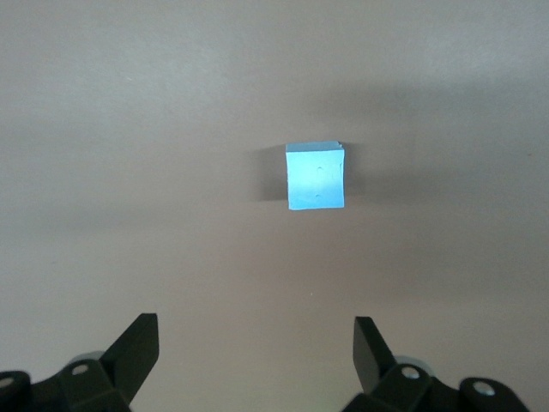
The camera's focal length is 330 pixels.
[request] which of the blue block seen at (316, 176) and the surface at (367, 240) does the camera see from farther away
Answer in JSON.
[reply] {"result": "surface at (367, 240)"}
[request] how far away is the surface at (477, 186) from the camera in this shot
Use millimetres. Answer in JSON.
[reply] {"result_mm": 401}
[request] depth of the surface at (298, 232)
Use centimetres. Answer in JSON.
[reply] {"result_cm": 42.7}
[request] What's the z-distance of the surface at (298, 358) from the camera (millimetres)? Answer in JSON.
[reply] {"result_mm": 497}
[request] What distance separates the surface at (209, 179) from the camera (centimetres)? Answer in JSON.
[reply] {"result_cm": 40.5}
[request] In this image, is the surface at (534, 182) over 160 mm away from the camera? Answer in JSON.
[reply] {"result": true}
